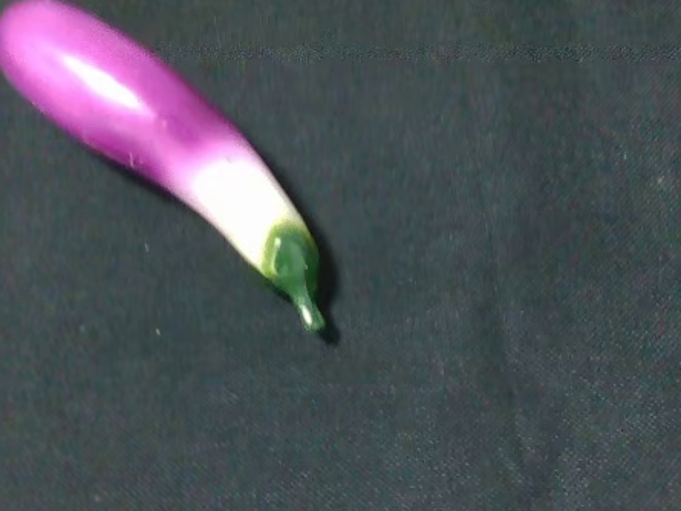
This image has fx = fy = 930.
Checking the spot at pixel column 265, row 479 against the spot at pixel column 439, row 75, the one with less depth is the spot at pixel column 265, row 479.
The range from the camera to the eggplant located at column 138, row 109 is 0.370 meters.
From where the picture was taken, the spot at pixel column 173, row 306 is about 0.384 meters away.
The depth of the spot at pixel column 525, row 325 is 0.383 meters.
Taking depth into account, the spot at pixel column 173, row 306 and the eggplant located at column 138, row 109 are 0.081 meters apart.
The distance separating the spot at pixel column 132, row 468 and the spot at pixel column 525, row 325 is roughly 0.167 meters.
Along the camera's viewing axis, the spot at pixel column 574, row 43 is 0.438 meters out.
